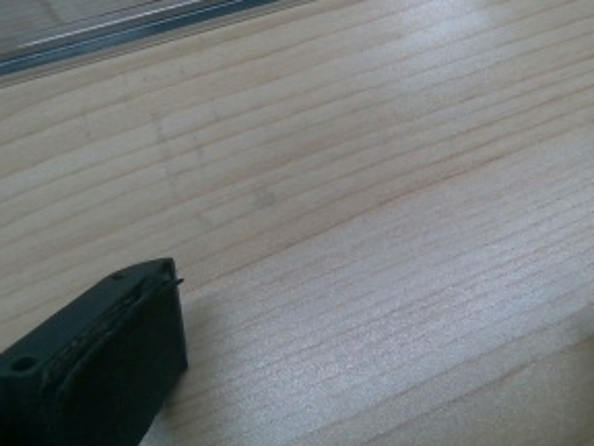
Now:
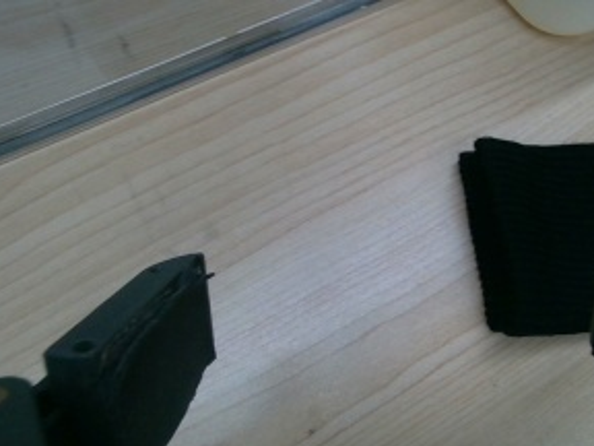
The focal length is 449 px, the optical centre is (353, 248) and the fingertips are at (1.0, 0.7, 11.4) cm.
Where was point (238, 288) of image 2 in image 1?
[295, 281]
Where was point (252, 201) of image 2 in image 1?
[329, 159]
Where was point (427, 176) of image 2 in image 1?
[593, 146]
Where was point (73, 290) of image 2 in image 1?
[50, 259]
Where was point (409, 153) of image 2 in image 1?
[562, 115]
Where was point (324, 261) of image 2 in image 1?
[435, 253]
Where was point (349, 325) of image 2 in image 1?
[477, 358]
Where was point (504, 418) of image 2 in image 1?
out of view
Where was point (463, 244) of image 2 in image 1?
out of view
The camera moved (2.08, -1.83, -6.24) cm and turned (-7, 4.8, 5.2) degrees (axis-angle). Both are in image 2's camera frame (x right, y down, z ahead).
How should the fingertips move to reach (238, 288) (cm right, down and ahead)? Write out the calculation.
Same point in image 1: (295, 281)
Lens distortion: small
With the camera's turn undone = (295, 281) rotated by (7, -4.8, -5.2) degrees = (257, 233)
Disparity in y = 233 − 288 = -55 px
Pixels from centre = 233 − 248 = -15 px
Depth = (focal length × move down − pixels from centre × move ahead) / disparity = (449 × (-1.83) − (-15) × (-6.24)) / (-55) = (-821.67 − 93.6) / (-55) = -915.27 / (-55) = 16.6 cm
Right of the camera = (x − centre x) × depth / focal length = (238 − 353) × 16.6 / 449 = -4.3 cm
Down from the camera = (y − centre y) × depth / focal length = (288 − 248) × 16.6 / 449 = 1.5 cm
From the fingertips = (right, down, depth) − fingertips = (-4.3, 1.5, 16.6) − (1.0, 0.7, 11.4) = (-5.3, 0.8, 5.2) cm
Is that point where the fingertips would close? no
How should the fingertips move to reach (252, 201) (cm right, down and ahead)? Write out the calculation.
Same point in image 1: (329, 159)
Lens distortion: small
With the camera's turn undone = (329, 159) rotated by (7, -4.8, -5.2) degrees = (279, 104)
Disparity in y = 104 − 201 = -97 px
Pixels from centre = 104 − 248 = -144 px
Depth = (focal length × move down − pixels from centre × move ahead) / disparity = (449 × (-1.83) − (-144) × (-6.24)) / (-97) = (-821.67 − 898.56) / (-97) = -1720.23 / (-97) = 17.7 cm
Right of the camera = (x − centre x) × depth / focal length = (252 − 353) × 17.7 / 449 = -4.0 cm
Down from the camera = (y − centre y) × depth / focal length = (201 − 248) × 17.7 / 449 = -1.9 cm
From the fingertips = (right, down, depth) − fingertips = (-4.0, -1.9, 17.7) − (1.0, 0.7, 11.4) = (-5.0, -2.6, 6.3) cm
Is that point where the fingertips would close? no
